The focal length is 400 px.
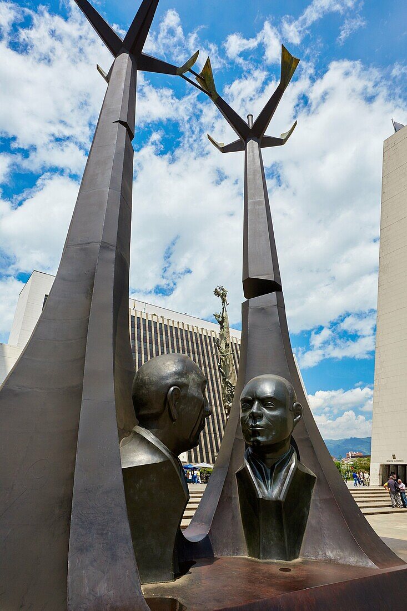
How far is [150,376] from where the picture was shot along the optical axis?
3.79 meters

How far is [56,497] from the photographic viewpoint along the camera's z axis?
326 cm

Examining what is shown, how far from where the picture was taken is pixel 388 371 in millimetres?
25438

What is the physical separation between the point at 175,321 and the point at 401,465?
38.4m

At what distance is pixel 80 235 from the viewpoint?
473 cm

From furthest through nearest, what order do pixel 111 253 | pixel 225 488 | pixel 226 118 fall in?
1. pixel 226 118
2. pixel 225 488
3. pixel 111 253

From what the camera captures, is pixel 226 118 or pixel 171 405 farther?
pixel 226 118

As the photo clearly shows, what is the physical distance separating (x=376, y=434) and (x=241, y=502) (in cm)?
2389

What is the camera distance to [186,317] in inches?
2347

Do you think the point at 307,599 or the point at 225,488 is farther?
the point at 225,488

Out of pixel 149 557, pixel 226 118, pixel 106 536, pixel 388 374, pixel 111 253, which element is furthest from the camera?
pixel 388 374

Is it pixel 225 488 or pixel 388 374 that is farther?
pixel 388 374

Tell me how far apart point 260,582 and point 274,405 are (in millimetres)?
1724

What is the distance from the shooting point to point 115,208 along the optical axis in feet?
16.3

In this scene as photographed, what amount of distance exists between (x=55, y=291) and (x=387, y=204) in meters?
29.0

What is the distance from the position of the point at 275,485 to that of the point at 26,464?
2.75 m

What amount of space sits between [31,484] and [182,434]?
4.38 feet

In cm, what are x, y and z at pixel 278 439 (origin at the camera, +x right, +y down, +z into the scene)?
(86, 154, 458)

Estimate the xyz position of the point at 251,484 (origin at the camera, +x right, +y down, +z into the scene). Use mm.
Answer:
(565, 2118, 4730)

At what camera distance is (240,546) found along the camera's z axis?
497cm

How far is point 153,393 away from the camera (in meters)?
3.71

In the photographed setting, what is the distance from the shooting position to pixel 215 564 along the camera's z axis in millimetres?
4367

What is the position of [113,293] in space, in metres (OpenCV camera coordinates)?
(-0.97, -0.13, 4.32)
